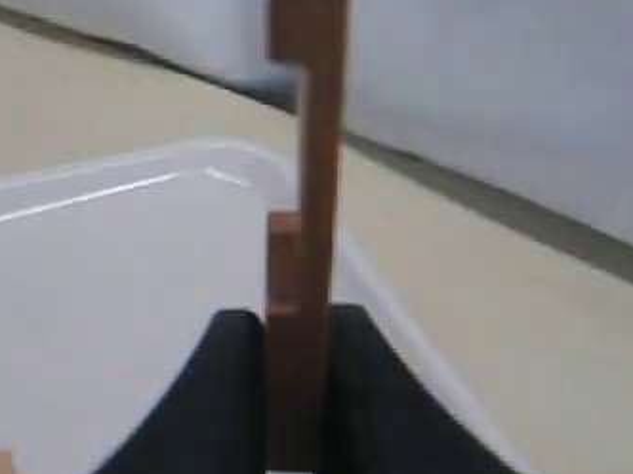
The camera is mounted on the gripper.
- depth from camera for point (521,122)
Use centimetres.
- 37.6 centimetres
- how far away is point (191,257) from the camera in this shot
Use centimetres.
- 34.9 centimetres
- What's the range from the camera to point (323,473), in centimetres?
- 10.3 centimetres
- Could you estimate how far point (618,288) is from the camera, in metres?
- 0.385 metres
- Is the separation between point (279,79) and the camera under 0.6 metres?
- yes
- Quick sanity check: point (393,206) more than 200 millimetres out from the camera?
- yes
